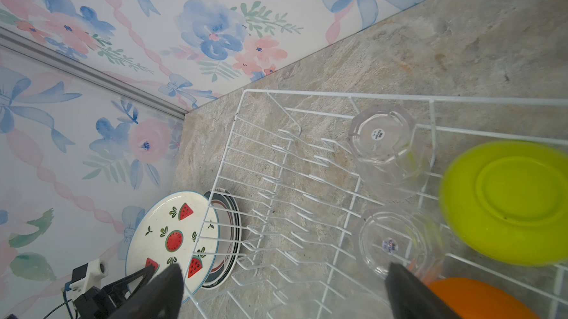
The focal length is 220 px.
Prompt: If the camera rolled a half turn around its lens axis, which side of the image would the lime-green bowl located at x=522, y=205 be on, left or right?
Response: left

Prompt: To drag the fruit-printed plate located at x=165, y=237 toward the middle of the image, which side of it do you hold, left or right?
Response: right

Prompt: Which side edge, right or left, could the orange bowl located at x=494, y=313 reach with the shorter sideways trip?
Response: right

